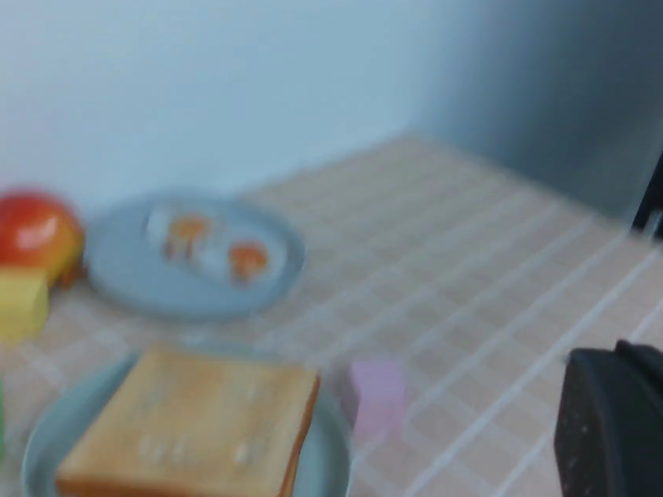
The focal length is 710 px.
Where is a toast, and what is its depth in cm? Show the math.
Position in the image: (195, 435)
Opposite edges: (94, 421), (310, 421)
Size in pixels = 310 - 94 = 216 px
True size ~ 12.9 cm
Depth = focal length * true size / size in pixels = 710 * 12.9 / 216 = 42.4 cm
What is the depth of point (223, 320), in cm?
58.6
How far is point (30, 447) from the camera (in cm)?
41.6
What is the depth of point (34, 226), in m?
0.544
